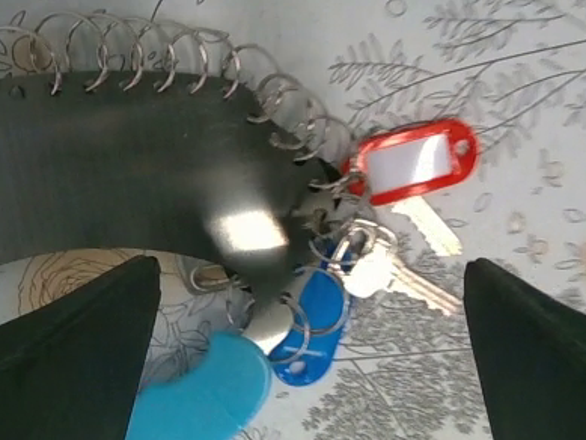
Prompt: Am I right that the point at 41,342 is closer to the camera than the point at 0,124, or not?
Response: Yes.

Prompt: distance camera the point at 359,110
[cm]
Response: 18.6 cm.

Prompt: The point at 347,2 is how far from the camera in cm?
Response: 17.8 cm.

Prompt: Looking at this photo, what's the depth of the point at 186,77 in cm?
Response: 17.0 cm.

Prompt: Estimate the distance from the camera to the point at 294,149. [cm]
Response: 17.8 cm.

